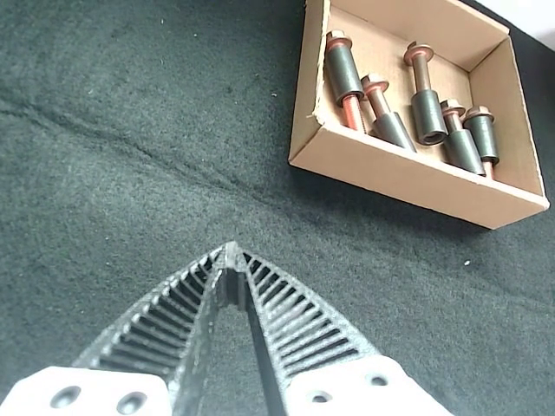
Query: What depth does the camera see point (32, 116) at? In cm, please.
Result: 16.2 cm.
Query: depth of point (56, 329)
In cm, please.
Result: 14.0 cm.
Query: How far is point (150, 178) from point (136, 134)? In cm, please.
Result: 2.2 cm.
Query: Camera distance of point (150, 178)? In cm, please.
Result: 17.3 cm.
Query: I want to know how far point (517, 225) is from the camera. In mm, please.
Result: 264 mm.
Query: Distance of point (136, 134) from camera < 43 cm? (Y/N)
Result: Y.
